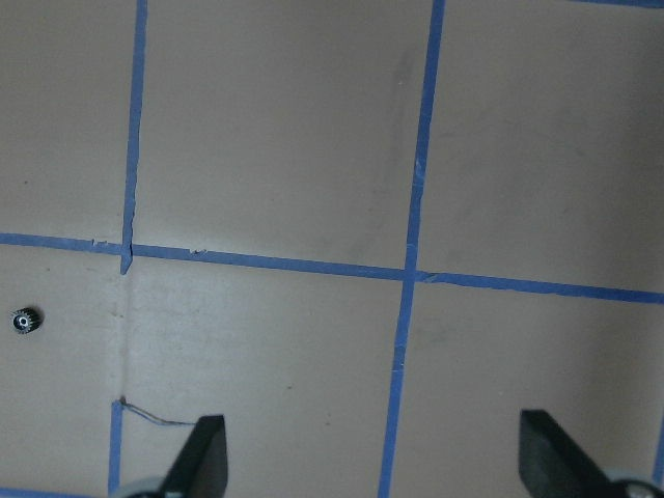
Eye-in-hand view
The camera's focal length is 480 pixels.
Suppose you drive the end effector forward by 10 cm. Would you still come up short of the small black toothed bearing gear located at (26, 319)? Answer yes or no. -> Yes
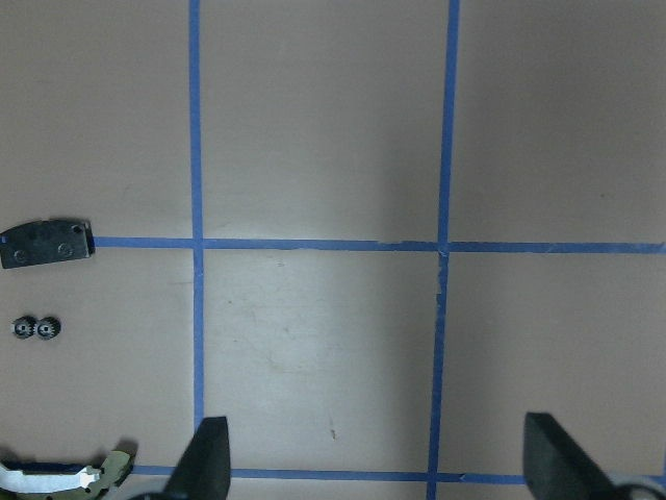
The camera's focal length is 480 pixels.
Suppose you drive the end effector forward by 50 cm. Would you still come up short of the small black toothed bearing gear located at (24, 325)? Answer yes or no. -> No
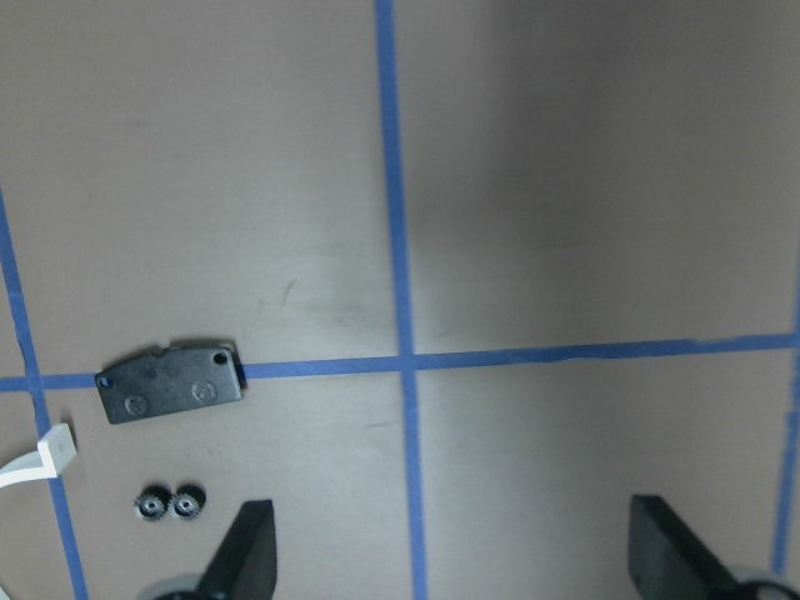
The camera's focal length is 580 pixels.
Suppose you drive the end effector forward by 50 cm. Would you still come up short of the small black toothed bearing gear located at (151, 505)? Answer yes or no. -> No
